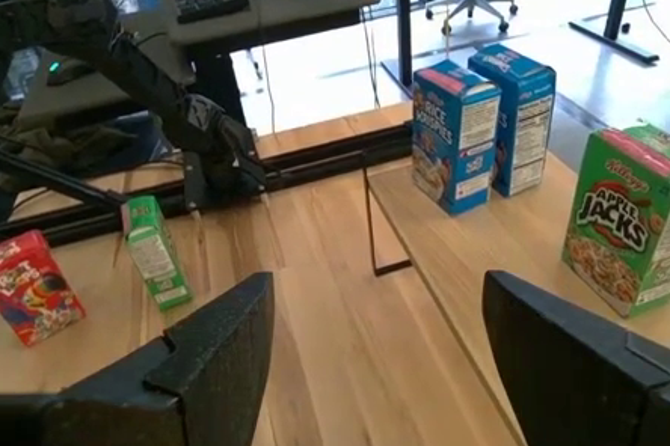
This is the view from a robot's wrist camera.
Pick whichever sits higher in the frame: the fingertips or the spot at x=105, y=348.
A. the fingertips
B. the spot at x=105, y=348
A. the fingertips
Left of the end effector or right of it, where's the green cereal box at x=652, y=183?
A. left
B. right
B. right
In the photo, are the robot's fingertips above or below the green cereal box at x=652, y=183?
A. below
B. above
A. below
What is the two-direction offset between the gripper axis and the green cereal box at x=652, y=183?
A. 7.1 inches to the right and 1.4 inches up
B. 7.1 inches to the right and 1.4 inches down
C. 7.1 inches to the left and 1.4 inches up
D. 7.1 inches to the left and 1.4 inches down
B. 7.1 inches to the right and 1.4 inches down
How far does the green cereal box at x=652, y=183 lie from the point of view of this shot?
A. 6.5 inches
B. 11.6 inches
B. 11.6 inches
